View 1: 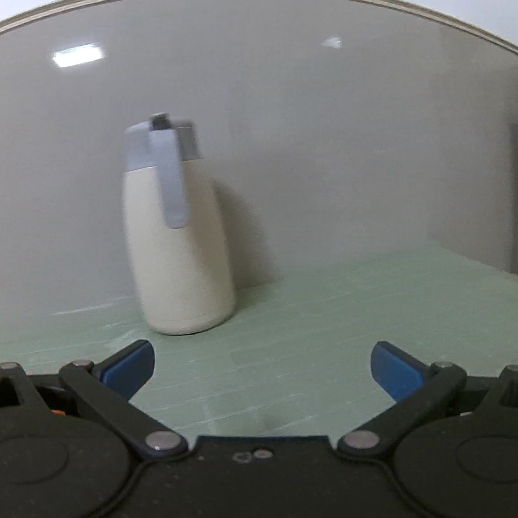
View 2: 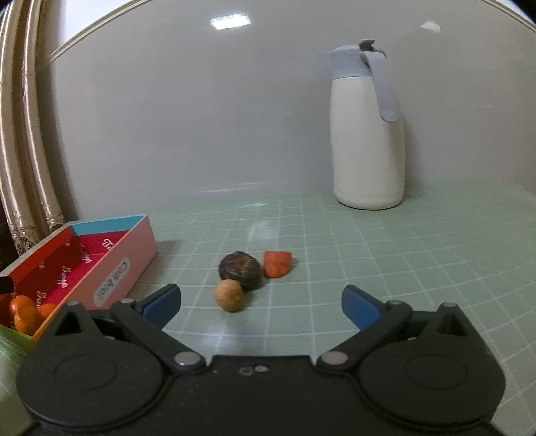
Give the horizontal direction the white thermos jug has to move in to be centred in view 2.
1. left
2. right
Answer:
1
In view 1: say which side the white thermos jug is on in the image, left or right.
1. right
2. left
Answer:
2
